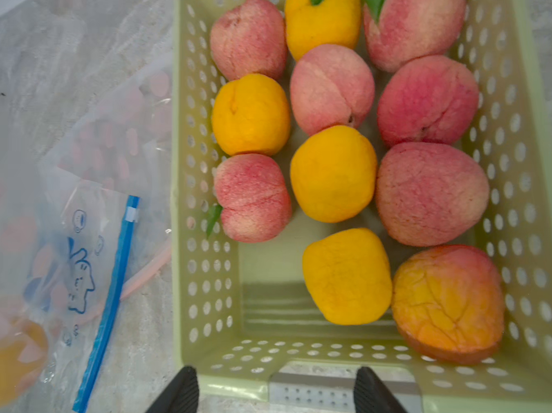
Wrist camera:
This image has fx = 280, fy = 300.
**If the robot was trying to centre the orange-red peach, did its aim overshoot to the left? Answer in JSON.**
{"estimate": "yes"}

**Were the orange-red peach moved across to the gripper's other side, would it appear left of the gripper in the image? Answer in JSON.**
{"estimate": "yes"}

